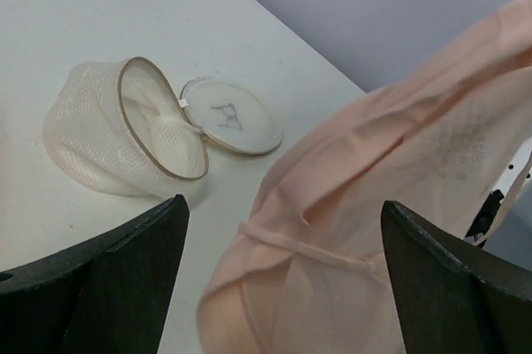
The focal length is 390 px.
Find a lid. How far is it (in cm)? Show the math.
Pixel: (234, 117)
Edge pixels: (185, 86), (278, 144)
Apparent size = sqrt((278 - 185)^2 + (144 - 86)^2) = 110 px
Physical size: about 16.4 cm
Depth = focal length * physical size / apparent size = 390 * 16.4 / 110 = 58.1 cm
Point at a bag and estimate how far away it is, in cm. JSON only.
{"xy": [120, 132], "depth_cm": 37.5}
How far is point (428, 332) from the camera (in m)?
0.097
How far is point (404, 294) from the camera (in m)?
0.119
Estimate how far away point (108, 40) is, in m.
0.580
